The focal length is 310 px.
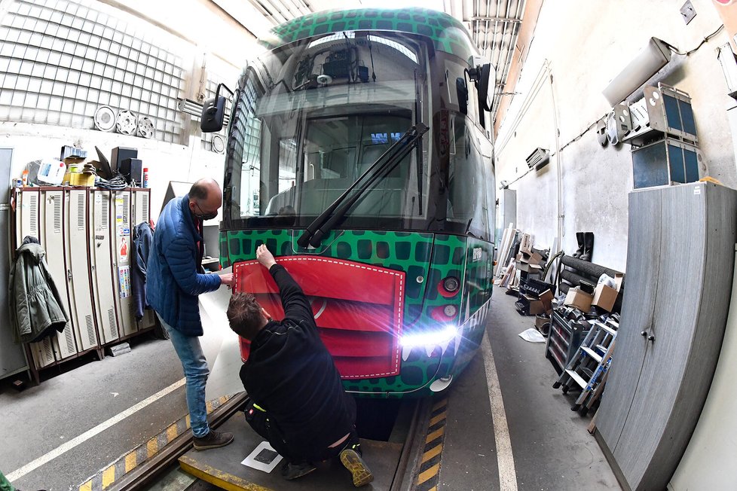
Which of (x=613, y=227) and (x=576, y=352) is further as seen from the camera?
(x=613, y=227)

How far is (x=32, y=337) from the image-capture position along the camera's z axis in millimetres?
3328

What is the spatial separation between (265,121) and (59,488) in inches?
117

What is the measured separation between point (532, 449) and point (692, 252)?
5.86ft

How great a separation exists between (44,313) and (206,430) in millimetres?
2722

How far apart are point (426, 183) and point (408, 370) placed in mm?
1317

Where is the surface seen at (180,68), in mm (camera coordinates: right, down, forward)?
(-3739, -3529, 6129)

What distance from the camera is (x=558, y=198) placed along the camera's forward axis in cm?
676

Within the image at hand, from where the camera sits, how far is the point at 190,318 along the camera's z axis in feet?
7.28

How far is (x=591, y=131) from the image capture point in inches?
205

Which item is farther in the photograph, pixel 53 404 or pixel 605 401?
pixel 53 404

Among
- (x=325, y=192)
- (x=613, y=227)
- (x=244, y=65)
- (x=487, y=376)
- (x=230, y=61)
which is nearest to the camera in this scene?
(x=325, y=192)

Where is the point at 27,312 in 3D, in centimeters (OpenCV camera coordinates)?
(-368, 72, 333)

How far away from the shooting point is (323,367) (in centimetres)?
192

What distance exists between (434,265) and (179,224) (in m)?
1.80

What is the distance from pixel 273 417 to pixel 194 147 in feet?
20.2

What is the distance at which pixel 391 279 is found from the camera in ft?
6.80

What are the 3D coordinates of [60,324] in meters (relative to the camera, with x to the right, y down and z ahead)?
(-3.60, 0.92, 3.61)

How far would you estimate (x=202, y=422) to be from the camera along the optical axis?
7.34 feet

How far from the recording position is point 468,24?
23.7 feet

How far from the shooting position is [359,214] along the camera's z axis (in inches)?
85.0

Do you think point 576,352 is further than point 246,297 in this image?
Yes

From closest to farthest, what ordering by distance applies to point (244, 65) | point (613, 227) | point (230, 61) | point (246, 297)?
1. point (246, 297)
2. point (244, 65)
3. point (613, 227)
4. point (230, 61)
